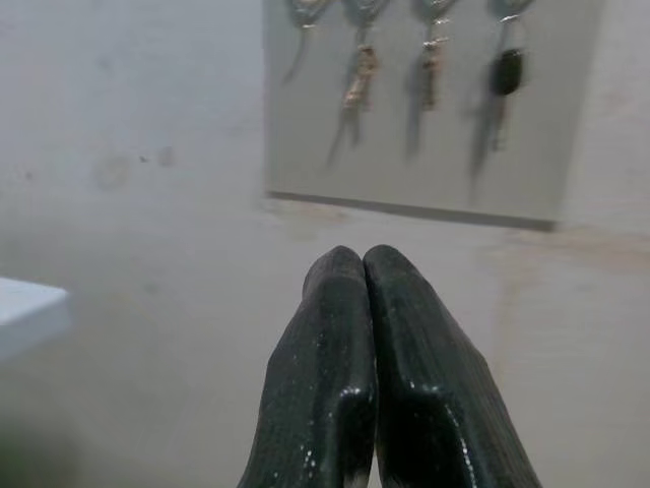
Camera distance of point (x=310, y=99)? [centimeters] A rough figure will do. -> The distance from the camera to point (x=310, y=99) is 42 cm.
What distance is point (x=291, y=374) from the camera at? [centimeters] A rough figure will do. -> From the lens, point (x=291, y=374) is about 6 cm away.
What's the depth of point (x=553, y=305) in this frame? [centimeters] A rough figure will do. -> Point (x=553, y=305) lies at roughly 39 cm from the camera.
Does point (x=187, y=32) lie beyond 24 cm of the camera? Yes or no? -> Yes.
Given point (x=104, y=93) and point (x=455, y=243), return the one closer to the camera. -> Of point (x=104, y=93) and point (x=455, y=243), nearest the camera position is point (x=455, y=243).
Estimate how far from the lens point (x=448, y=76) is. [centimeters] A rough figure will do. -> The estimated depth of point (x=448, y=76) from the camera is 36 cm.
